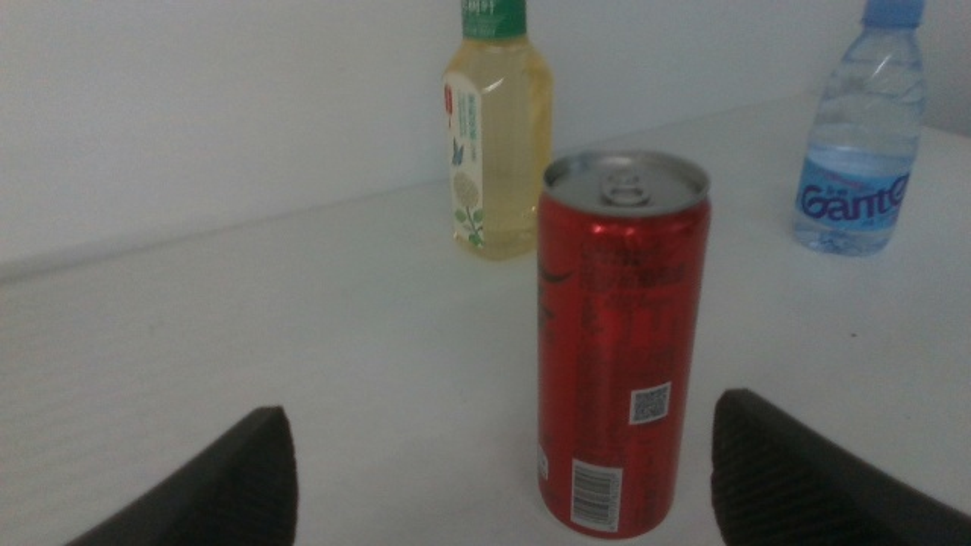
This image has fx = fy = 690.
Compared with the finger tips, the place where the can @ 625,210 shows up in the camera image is higher.
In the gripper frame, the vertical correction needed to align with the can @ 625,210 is 0.7 inches up.
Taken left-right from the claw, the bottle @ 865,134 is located 9.0 inches to the right.
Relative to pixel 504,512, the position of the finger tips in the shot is higher.
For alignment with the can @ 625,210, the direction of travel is right.
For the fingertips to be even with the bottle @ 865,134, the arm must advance 12.8 inches.
